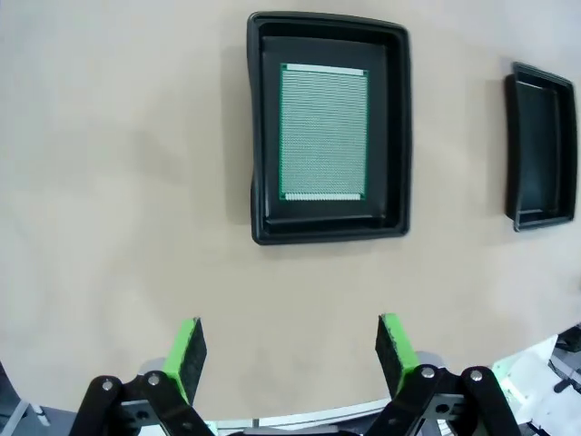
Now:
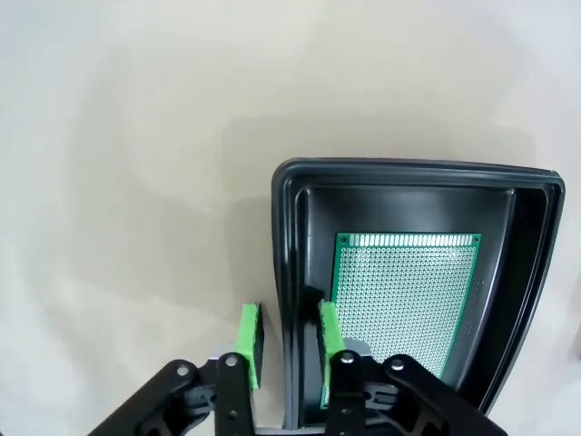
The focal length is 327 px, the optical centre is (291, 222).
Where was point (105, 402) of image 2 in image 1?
[112, 216]
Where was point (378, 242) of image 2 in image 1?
[303, 69]
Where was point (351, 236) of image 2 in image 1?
[289, 65]
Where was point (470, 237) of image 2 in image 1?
[361, 71]
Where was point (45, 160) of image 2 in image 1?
[115, 32]
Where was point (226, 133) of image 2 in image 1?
[223, 16]
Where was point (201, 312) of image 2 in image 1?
[200, 113]
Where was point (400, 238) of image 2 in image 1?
[319, 68]
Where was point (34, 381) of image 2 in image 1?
[49, 215]
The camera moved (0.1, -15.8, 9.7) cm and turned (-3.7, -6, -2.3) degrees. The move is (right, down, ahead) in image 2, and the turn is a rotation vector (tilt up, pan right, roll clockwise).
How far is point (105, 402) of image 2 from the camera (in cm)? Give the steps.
In image 1: (112, 216)
Lens distortion: too large to triangulate
Estimated depth ≈ 18.3 cm
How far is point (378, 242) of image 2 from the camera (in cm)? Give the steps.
In image 1: (303, 69)
Lens distortion: too large to triangulate
Estimated depth ≈ 15.4 cm
